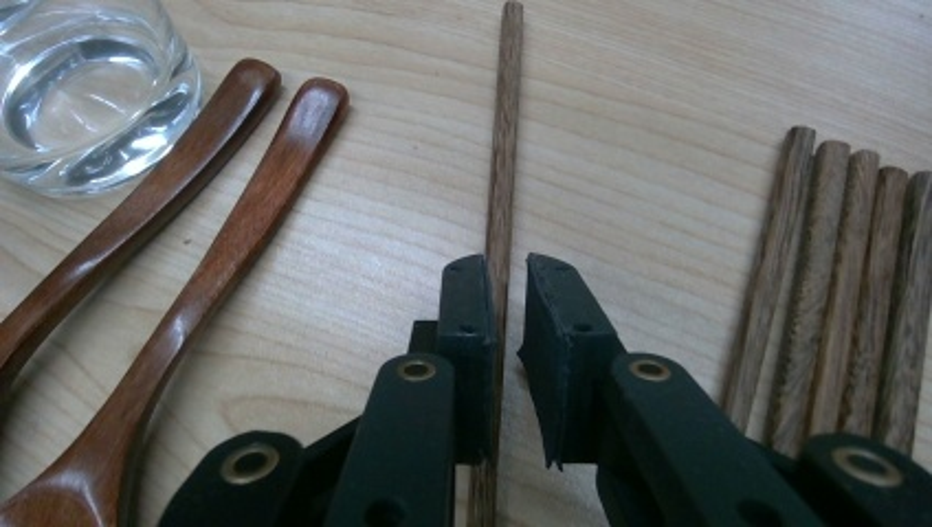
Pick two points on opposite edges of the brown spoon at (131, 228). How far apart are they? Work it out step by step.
Actual size ≈ 1.2 cm
Endpoints: (112, 211), (146, 241)
Size in the image = √((146 - 112)² + (241 - 211)²) = 45 px
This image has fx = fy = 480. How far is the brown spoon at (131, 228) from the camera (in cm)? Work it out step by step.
Distance = focal length × actual size / size in the image = 480 × 1.2 / 45 = 12.8 cm
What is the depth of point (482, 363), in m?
0.07
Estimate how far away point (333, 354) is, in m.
0.12
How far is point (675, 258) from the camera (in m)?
0.13
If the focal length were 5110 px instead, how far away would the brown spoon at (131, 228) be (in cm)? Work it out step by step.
Distance = focal length × actual size / size in the image = 5110 × 1.2 / 45 = 136.3 cm
